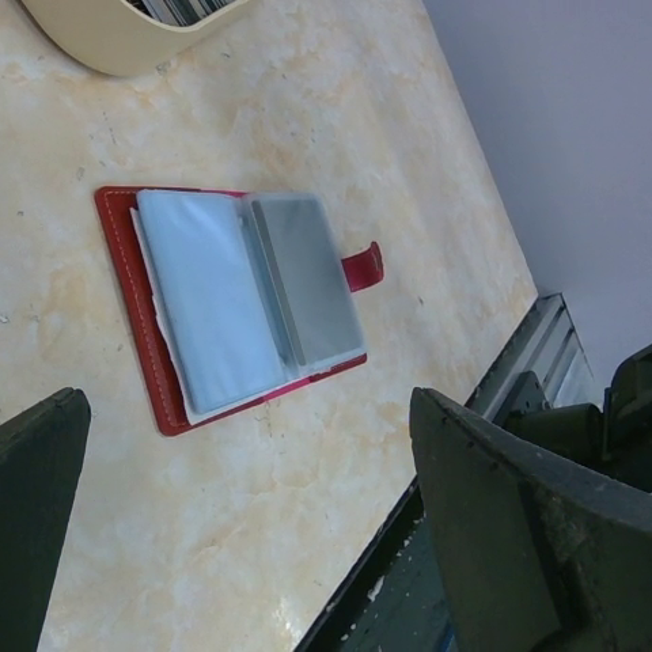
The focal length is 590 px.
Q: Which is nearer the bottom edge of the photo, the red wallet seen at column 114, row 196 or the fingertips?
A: The fingertips.
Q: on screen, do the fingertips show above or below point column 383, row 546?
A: Above.
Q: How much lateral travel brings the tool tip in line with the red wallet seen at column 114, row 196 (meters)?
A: 0.05 meters left.
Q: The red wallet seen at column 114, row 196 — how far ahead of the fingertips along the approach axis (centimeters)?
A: Roughly 11 centimeters.
